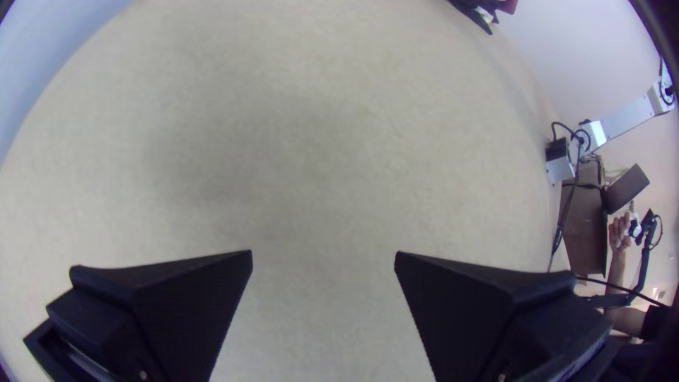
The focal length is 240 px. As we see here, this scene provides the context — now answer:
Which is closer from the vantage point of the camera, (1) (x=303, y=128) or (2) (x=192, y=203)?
(2) (x=192, y=203)

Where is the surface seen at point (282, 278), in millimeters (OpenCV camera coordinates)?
(-30, 62, 173)

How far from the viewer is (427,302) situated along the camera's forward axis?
8.0 centimetres

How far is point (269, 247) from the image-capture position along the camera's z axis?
174mm

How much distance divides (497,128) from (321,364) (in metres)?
0.37

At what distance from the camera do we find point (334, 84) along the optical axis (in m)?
0.21

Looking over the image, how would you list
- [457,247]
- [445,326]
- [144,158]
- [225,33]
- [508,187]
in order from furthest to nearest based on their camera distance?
[508,187] > [457,247] > [225,33] > [144,158] > [445,326]

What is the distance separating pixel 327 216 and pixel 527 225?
12.78 inches

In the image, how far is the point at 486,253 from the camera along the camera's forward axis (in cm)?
23.7

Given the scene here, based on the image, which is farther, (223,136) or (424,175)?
(424,175)

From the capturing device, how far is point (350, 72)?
0.719ft

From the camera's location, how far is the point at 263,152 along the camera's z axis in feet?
0.60

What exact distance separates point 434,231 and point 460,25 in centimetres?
39.7

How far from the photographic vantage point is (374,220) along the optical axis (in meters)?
0.20

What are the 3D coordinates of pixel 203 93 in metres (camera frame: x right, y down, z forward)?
(-0.101, -0.087, 0.177)

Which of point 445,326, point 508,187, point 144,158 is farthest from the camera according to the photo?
point 508,187

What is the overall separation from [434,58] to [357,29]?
4.48 inches

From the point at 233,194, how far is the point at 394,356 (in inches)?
8.00

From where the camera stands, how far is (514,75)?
351 millimetres

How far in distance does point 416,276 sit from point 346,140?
143mm

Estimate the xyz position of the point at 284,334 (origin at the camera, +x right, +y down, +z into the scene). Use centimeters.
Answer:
(-2.9, 10.7, 16.6)

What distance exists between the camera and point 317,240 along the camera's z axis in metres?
0.18

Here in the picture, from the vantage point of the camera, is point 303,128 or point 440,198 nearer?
point 303,128
